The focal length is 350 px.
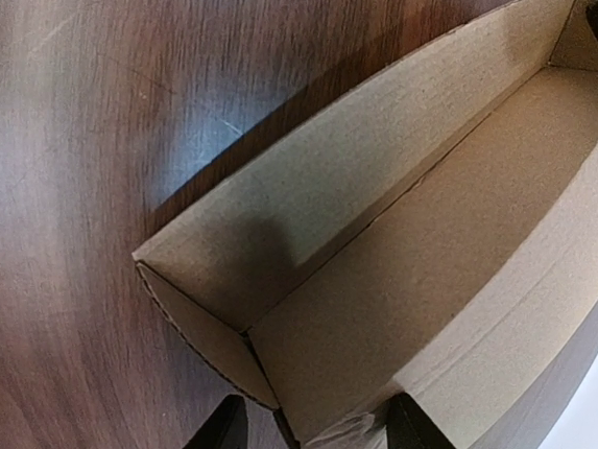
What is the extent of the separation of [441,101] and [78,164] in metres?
0.113

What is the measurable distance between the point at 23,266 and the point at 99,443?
0.263 feet

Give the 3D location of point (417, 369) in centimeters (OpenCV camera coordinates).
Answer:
(2.9, 3.6, 8.0)

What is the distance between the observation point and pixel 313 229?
10.6 cm

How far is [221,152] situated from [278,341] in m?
0.058

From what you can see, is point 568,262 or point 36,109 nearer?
point 36,109

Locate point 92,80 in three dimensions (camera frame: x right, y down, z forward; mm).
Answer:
(-55, -38, 78)

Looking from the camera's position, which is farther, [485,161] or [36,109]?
[485,161]

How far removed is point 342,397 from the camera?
0.079 meters

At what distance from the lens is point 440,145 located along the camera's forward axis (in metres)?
0.113

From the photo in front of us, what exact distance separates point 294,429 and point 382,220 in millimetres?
68

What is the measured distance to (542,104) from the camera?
10.7 centimetres

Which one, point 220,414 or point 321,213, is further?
point 321,213

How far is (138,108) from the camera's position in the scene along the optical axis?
0.282 ft

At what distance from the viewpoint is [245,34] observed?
0.092 meters

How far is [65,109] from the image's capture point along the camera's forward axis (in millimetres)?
77

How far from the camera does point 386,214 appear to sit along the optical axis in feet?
0.368

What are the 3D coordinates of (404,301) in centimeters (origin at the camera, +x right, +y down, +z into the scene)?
(2.8, 2.0, 9.0)

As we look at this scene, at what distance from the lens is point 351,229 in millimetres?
111

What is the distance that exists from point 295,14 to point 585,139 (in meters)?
0.104

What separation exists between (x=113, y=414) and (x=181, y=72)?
0.121m
